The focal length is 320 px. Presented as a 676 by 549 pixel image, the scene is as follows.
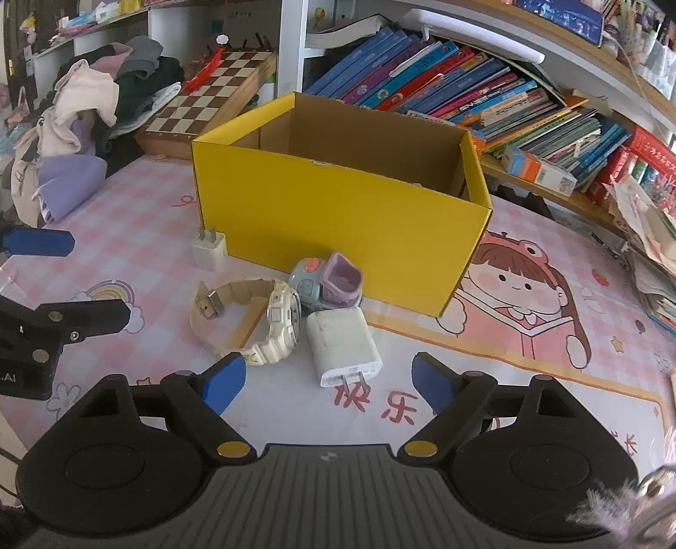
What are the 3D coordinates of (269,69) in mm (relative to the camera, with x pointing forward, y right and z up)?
(520, -130, 403)

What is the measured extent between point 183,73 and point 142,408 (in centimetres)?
74.4

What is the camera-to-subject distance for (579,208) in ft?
1.511

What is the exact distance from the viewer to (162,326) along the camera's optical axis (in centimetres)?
23.7

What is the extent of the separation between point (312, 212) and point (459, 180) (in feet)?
0.606

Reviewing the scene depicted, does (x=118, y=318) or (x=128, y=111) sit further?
(x=128, y=111)

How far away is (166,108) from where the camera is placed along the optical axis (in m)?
0.453

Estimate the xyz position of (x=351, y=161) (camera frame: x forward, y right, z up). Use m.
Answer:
(0.422, 0.020, 0.157)

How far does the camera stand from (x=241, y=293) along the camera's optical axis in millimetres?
255

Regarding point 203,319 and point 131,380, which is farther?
point 203,319

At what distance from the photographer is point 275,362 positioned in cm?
23.0

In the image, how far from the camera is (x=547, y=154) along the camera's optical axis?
483 millimetres

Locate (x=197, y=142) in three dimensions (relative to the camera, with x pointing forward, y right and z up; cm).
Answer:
(22.7, -11.3, 10.9)

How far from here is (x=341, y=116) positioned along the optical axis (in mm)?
383

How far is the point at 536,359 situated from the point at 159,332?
13.55 inches

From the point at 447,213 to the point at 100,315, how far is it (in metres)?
0.219

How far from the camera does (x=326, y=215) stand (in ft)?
0.787

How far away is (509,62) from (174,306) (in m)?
0.619

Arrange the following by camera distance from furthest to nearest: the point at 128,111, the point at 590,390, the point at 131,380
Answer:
the point at 128,111 > the point at 590,390 > the point at 131,380

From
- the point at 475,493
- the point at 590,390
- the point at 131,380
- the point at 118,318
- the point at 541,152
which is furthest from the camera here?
the point at 541,152

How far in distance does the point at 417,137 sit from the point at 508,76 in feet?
0.899

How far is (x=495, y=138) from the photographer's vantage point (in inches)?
19.95

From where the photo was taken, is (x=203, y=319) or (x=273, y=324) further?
(x=203, y=319)
